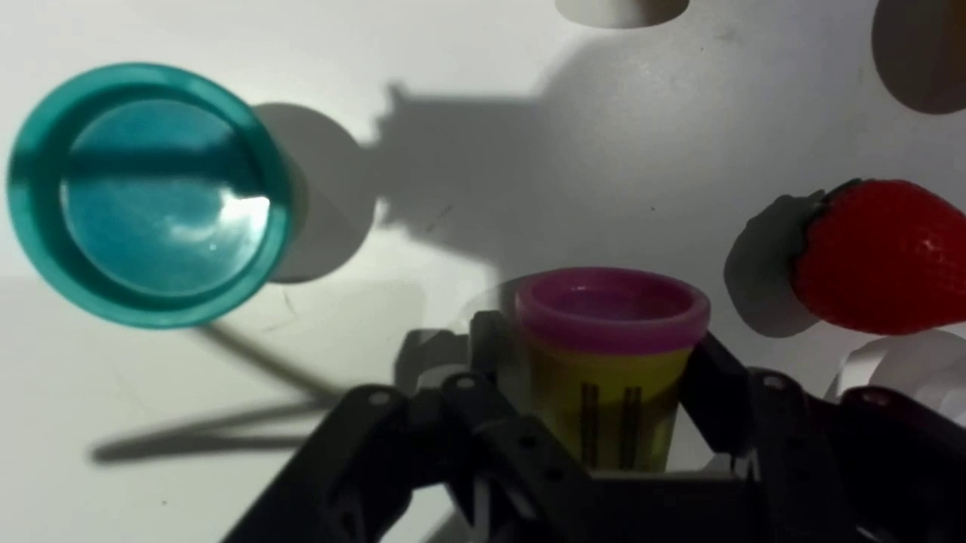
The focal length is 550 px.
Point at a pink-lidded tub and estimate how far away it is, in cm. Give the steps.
Pixel: (610, 377)
Endpoints: (525, 354), (679, 380)
Size in pixels = sqrt((679 - 525)**2 + (380 - 354)**2) = 156 px
Real size ~ 3.9 cm
Distance from the camera = focal length * real size / size in pixels = 550 * 3.9 / 156 = 13.8 cm
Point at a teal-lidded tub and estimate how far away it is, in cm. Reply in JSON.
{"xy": [152, 196], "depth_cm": 11.4}
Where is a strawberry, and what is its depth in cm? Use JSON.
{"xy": [883, 257], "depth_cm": 14.7}
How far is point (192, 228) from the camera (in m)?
0.115
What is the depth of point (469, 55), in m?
0.163
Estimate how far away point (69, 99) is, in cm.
10.4
